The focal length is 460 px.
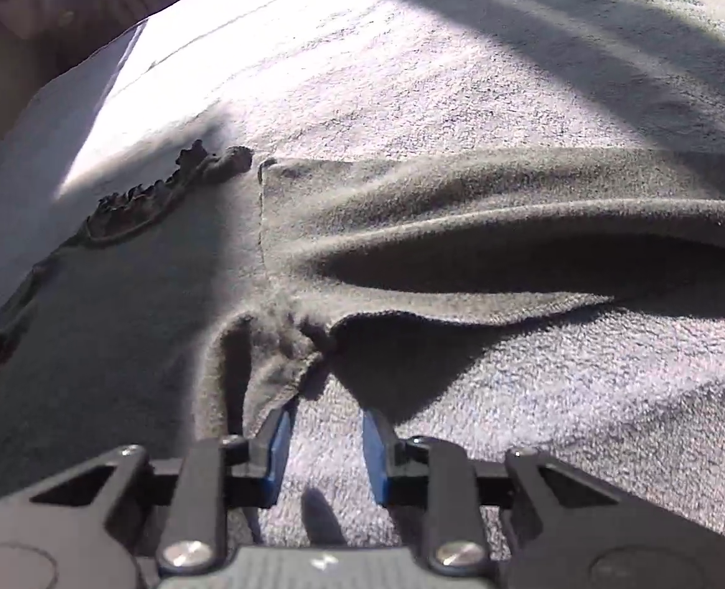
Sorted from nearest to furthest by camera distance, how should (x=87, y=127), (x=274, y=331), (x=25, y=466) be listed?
1. (x=274, y=331)
2. (x=25, y=466)
3. (x=87, y=127)

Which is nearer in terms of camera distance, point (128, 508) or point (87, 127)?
point (128, 508)

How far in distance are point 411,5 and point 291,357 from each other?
1.279 ft

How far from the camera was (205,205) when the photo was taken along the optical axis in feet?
1.044

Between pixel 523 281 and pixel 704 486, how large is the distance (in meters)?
0.106

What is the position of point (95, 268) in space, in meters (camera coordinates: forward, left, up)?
(0.339, 0.220, 0.023)

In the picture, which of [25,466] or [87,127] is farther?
[87,127]

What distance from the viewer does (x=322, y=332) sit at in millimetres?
190

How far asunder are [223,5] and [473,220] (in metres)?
0.907

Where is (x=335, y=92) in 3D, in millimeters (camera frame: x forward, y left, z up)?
(342, 19, 160)

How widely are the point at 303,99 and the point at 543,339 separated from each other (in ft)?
0.934

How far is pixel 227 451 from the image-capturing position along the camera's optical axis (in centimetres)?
8.9

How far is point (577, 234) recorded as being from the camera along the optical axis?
0.555 feet

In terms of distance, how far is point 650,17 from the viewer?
256 mm

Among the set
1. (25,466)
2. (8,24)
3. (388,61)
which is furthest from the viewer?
(8,24)

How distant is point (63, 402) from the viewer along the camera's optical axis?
0.251m

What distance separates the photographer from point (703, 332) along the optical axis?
0.136m

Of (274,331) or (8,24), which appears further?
(8,24)

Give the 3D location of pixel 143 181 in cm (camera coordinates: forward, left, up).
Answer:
(39.9, 20.7, 10.9)

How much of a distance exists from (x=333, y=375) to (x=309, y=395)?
13mm

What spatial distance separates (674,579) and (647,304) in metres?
0.132

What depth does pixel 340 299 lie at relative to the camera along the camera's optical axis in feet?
0.669

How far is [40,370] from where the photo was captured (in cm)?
28.7
